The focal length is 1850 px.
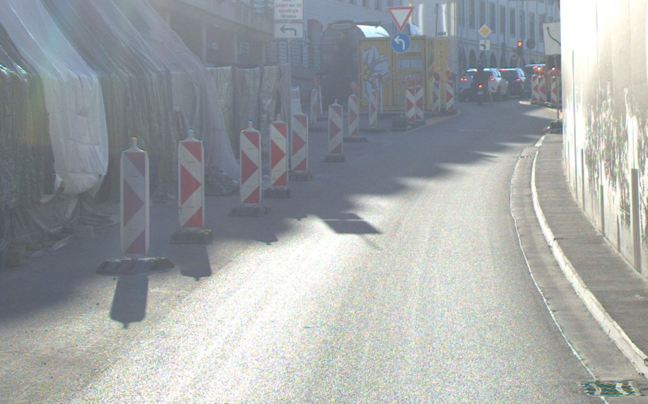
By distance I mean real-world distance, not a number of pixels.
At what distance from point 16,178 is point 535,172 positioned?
18.3 m

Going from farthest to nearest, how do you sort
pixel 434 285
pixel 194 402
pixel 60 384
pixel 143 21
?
pixel 143 21, pixel 434 285, pixel 60 384, pixel 194 402

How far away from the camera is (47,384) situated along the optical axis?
11.0 m

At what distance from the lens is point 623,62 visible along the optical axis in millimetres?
19629

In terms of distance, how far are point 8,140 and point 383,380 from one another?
23.8 feet

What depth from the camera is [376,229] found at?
77.0 ft

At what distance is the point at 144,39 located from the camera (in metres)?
28.9

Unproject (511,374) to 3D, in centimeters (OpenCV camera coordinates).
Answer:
(118, 108, 1165)

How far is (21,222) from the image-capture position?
57.9ft

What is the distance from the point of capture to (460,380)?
11.4 metres

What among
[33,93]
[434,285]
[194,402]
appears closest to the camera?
[194,402]

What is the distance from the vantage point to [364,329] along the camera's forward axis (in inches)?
545

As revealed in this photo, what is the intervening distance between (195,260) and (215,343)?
6537 mm

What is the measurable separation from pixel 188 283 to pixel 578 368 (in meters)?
5.97

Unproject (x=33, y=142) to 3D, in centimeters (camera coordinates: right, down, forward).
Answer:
(-301, -62, 1923)

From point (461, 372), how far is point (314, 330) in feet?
7.77

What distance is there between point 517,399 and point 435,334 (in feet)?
10.3

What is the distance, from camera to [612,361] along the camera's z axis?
12.1m

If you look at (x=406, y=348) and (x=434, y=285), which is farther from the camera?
(x=434, y=285)

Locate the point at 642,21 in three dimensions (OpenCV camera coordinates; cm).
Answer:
(298, -168, 1721)

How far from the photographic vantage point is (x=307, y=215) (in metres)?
26.0

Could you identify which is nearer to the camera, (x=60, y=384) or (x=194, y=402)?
(x=194, y=402)

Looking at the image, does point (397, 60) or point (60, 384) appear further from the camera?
point (397, 60)
